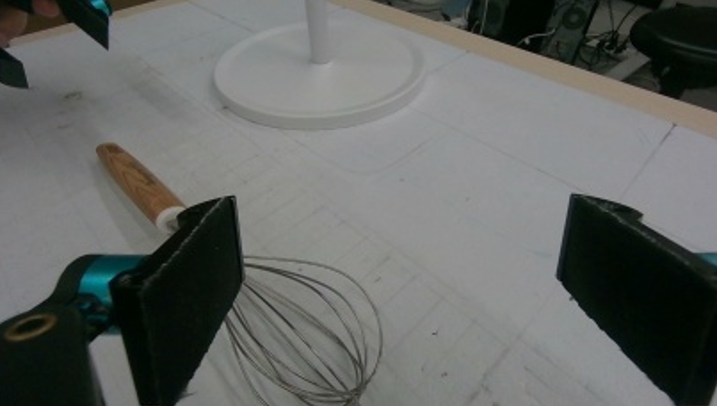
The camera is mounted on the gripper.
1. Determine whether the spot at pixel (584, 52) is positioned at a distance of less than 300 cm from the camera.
Yes
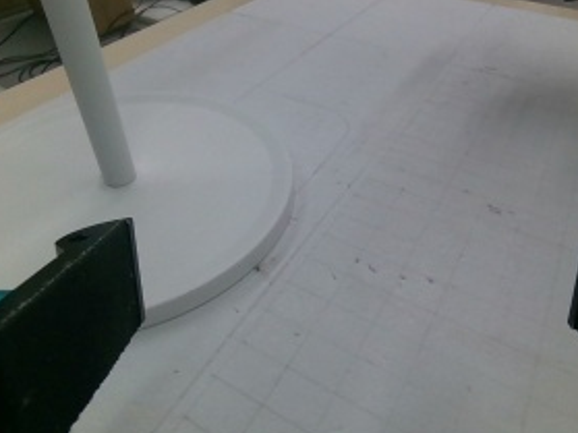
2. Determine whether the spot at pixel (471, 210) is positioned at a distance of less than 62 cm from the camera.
Yes
